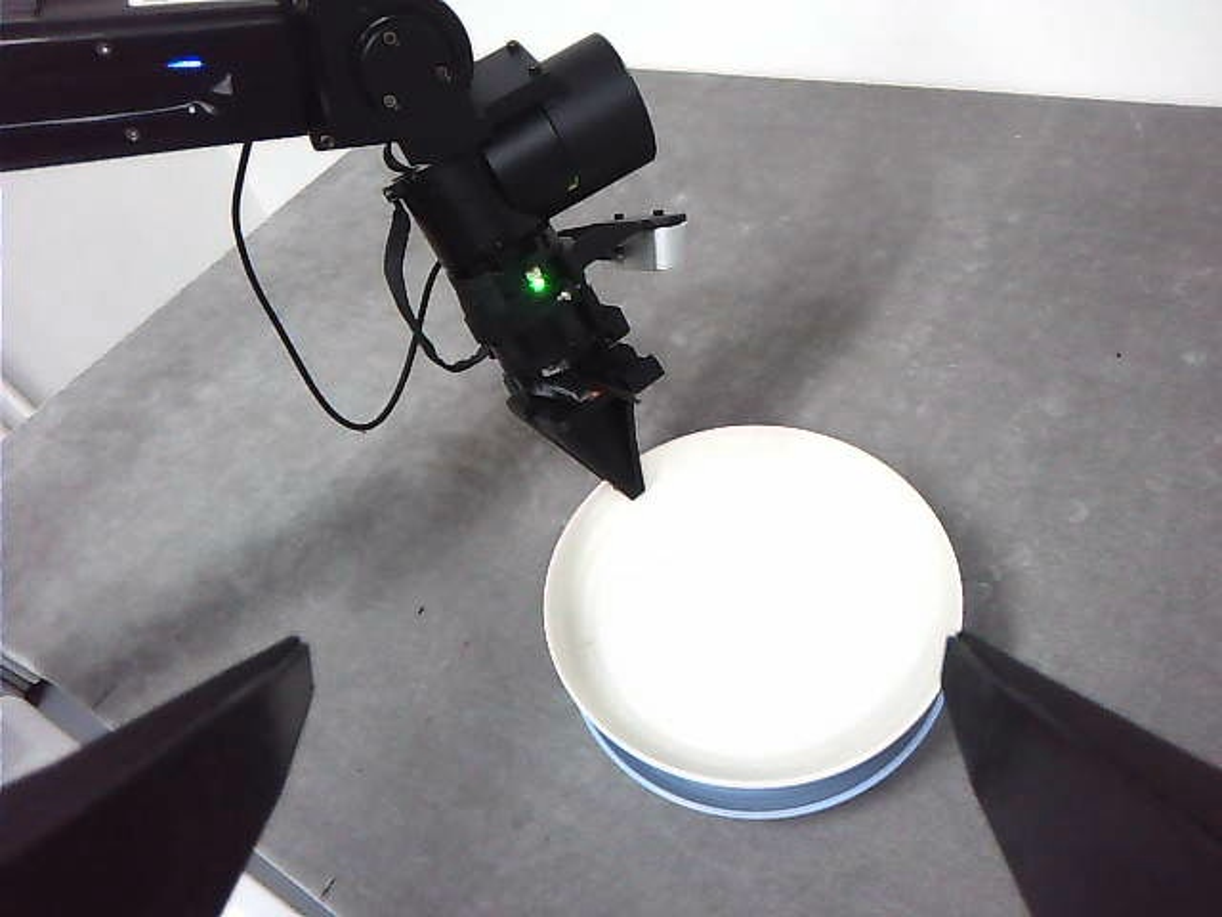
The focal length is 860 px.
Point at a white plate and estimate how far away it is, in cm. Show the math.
Location: (753, 616)
Edges: (695, 780), (807, 433)
Size in pixels = √((807 - 695)² + (780 - 433)²) = 365 px
Physical size ≈ 19.1 cm
Distance from the camera = focal length × physical size / size in pixels = 860 × 19.1 / 365 = 45.0 cm
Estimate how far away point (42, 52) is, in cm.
28.6
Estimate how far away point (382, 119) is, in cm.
34.5
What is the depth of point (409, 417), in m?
0.65
